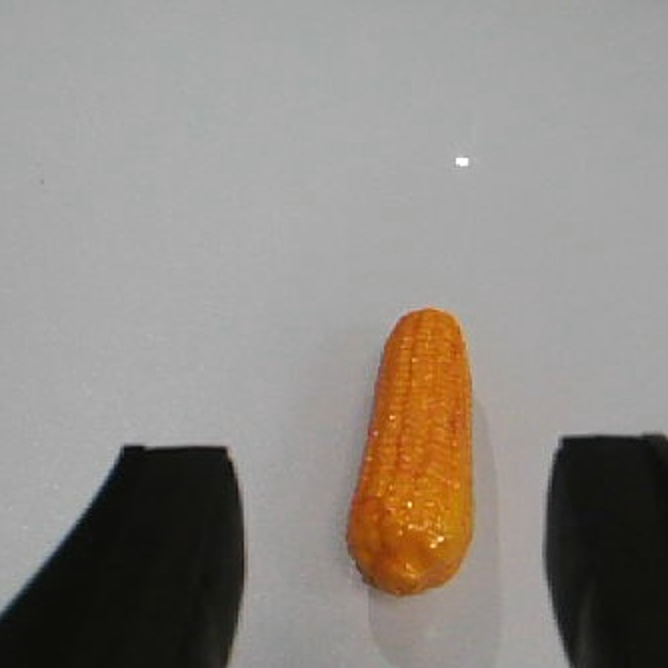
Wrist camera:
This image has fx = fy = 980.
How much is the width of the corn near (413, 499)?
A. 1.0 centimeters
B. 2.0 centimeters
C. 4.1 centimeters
C

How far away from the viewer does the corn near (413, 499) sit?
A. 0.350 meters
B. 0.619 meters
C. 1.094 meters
A

